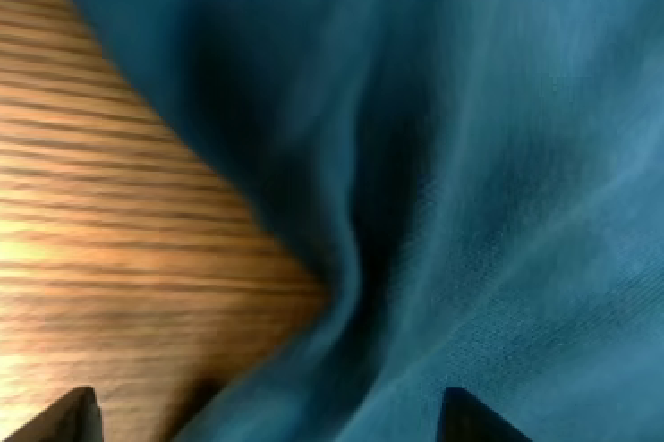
What's the camera's distance to the blue fabric at (502, 81) (mm)? Reply in plain English.
=> From the viewpoint of this photo, the blue fabric at (502, 81) is 128 mm away.
Should you shift left or right to be lined up with the blue fabric at (502, 81)? Reply in plain English.
=> The lateral correction needed for the blue fabric at (502, 81) is to the right.
